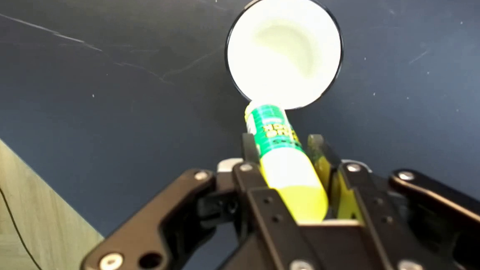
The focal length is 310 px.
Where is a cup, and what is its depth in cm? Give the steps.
Location: (283, 45)
Endpoints: (227, 35), (341, 63)
Size in the image = √((341 - 227)² + (63 - 35)²) = 117 px
Physical size ≈ 9.4 cm
Depth = focal length · physical size / size in the image = 310 · 9.4 / 117 = 24.9 cm
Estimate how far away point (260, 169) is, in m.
0.13
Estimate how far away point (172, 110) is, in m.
0.36
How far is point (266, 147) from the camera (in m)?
0.16
